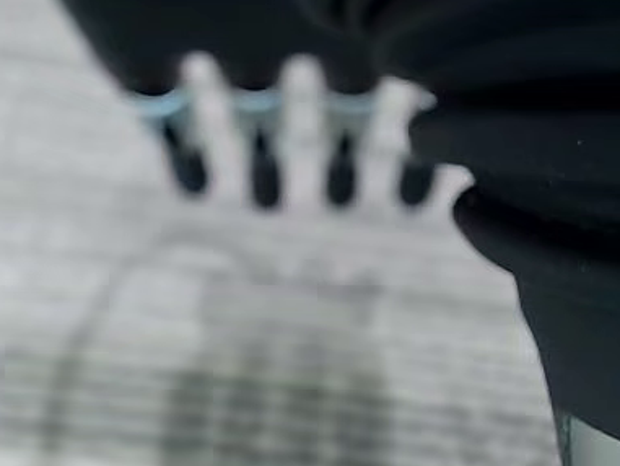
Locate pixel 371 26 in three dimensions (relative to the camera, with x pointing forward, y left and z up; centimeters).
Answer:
(7.6, -0.9, 2.9)

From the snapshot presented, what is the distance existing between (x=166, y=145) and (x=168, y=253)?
0.114 meters

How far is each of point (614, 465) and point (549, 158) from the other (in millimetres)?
53

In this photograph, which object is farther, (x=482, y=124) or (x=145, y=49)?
(x=145, y=49)

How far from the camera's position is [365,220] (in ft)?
0.898

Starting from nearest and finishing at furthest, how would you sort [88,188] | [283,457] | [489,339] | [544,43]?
1. [544,43]
2. [283,457]
3. [489,339]
4. [88,188]

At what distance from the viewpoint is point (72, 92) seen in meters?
0.308

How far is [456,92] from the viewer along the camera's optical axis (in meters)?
0.071

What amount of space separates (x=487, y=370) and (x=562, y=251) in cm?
19.1

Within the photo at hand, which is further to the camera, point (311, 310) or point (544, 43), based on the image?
point (311, 310)

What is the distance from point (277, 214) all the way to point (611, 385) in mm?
215

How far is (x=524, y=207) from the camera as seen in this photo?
0.073 m

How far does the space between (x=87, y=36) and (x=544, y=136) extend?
3.67 inches

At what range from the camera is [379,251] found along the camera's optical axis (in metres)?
0.266

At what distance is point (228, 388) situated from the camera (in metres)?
0.232

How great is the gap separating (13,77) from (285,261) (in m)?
0.195

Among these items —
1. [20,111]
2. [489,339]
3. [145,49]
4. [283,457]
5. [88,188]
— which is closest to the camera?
[145,49]

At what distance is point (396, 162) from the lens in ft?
0.950

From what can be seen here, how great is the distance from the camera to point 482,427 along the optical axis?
225mm

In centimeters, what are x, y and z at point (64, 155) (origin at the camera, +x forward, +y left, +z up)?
(29.0, 13.3, 4.1)

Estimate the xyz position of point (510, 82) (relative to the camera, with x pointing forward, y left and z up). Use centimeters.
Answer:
(6.4, -2.5, 1.8)

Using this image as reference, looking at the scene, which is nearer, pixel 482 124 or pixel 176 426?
pixel 482 124

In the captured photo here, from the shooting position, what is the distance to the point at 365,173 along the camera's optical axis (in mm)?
287
